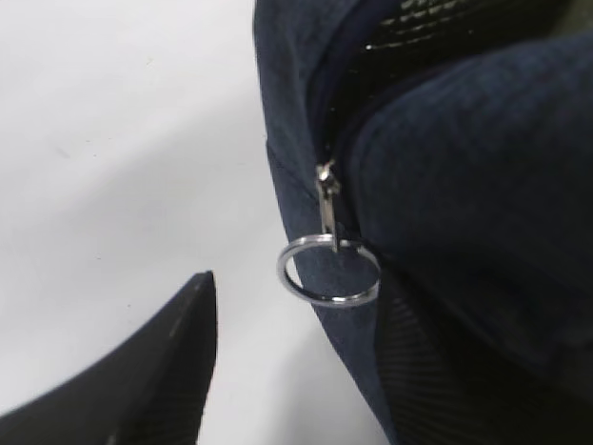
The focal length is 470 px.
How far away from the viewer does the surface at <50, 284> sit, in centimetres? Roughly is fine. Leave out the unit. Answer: 24
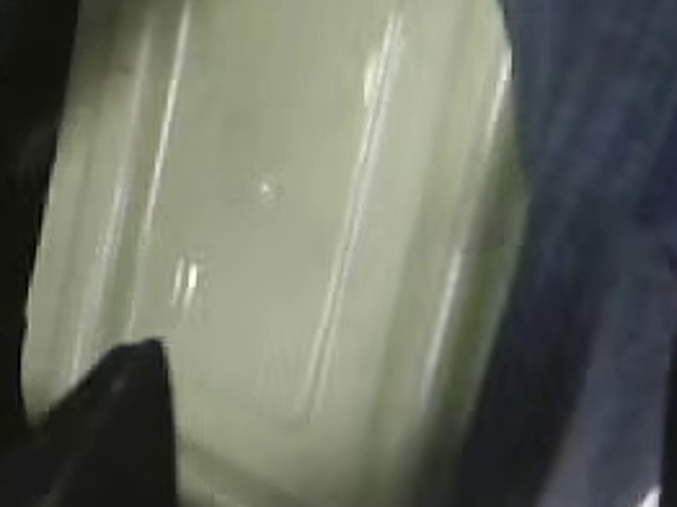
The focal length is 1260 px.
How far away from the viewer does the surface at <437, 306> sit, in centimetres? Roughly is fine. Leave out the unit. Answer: 18
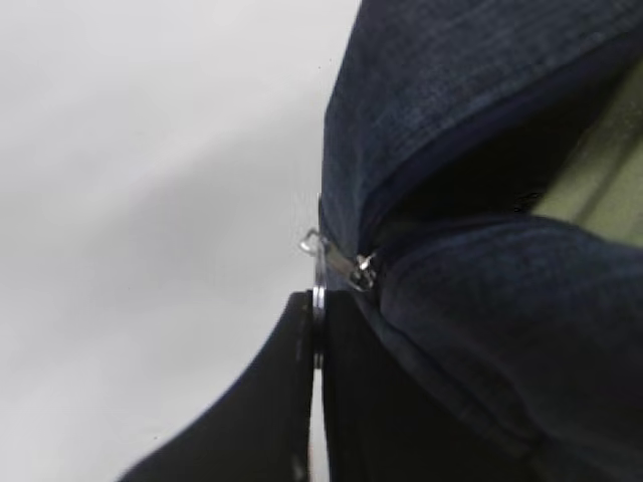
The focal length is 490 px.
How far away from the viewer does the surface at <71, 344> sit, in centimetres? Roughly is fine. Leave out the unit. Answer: 25
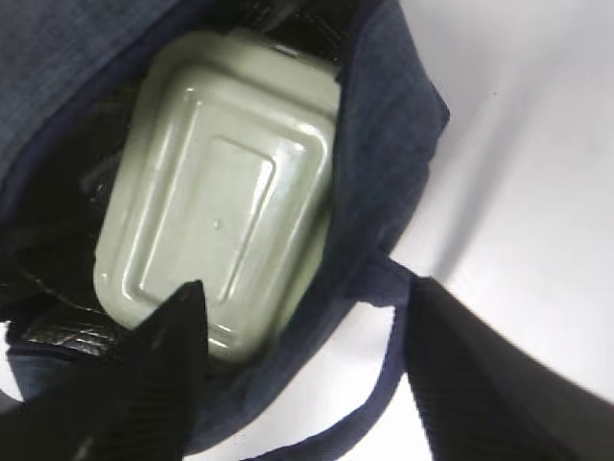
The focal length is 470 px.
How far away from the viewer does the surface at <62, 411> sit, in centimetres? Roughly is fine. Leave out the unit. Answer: 7
